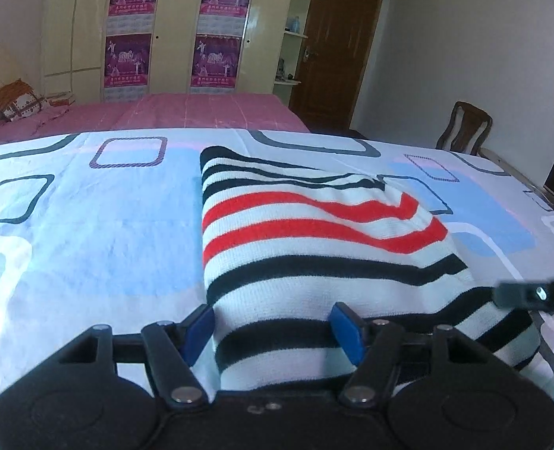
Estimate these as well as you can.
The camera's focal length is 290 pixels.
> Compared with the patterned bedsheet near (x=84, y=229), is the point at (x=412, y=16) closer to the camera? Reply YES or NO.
NO.
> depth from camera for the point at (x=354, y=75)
That's 9.7 ft.
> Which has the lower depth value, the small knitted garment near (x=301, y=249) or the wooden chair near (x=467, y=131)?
Pretty sure it's the small knitted garment.
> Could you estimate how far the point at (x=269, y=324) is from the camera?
That's 0.5 ft.
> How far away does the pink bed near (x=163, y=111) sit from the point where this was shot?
4.3 ft.
